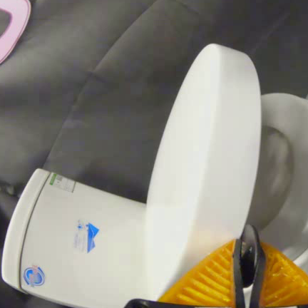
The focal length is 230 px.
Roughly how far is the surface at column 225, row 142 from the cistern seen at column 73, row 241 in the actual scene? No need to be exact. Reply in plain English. About 16 inches apart.
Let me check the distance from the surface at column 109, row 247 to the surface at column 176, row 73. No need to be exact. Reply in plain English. Estimated: 21 inches.
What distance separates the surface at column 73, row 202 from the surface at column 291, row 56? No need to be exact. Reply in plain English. Roughly 32 inches in a straight line.
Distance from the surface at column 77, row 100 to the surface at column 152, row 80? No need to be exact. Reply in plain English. I get 9 inches.
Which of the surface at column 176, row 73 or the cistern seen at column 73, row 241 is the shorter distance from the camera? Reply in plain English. The cistern seen at column 73, row 241 is nearer.
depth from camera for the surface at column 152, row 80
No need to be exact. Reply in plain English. 26 inches.
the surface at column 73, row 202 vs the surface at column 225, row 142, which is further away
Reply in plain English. The surface at column 73, row 202 is the more distant one.
